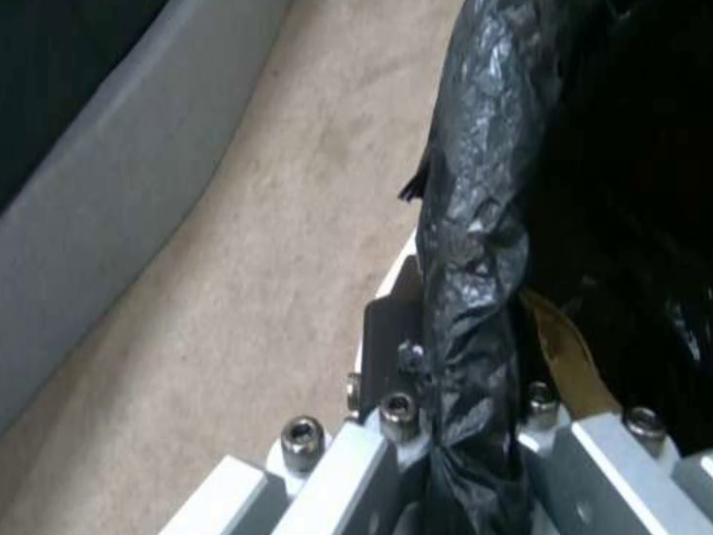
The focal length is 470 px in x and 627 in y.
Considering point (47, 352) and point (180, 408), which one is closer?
point (180, 408)

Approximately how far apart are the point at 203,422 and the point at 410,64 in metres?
0.525

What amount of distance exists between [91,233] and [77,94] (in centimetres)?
12.9

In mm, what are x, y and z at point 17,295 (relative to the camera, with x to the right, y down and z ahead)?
(-402, 25, 560)

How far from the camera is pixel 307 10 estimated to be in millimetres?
970

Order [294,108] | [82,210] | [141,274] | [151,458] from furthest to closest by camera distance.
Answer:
[294,108]
[141,274]
[82,210]
[151,458]

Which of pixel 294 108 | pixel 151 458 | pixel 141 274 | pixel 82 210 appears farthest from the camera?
pixel 294 108

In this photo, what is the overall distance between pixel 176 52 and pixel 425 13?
0.432 m

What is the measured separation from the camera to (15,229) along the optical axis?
1.762 ft

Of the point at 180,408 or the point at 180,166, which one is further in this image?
the point at 180,166

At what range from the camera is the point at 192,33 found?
692mm

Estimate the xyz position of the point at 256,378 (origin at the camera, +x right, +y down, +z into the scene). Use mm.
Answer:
(-114, 96, 536)

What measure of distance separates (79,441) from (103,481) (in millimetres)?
66

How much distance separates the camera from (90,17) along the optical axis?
58.1 cm

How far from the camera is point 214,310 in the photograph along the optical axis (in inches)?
24.06

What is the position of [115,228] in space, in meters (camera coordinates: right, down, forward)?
(-0.324, -0.039, 0.640)

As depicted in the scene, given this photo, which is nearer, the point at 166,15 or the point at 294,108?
the point at 166,15

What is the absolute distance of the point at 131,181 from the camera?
25.13 inches

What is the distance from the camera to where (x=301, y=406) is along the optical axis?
19.68 inches

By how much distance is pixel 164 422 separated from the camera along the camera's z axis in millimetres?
541

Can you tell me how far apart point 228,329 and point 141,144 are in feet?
0.748

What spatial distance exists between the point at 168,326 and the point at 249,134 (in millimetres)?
299

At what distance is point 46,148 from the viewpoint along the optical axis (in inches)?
21.66
